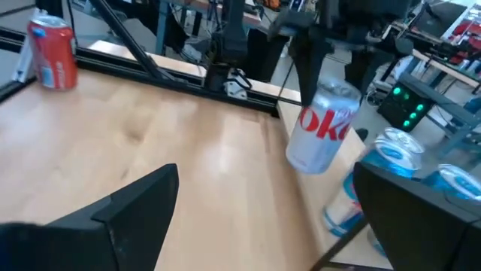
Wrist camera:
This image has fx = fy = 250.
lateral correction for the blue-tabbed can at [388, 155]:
right
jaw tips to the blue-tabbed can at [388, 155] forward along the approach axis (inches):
6
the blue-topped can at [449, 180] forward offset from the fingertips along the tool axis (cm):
13
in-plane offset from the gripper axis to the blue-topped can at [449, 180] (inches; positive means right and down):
[+9, +3]
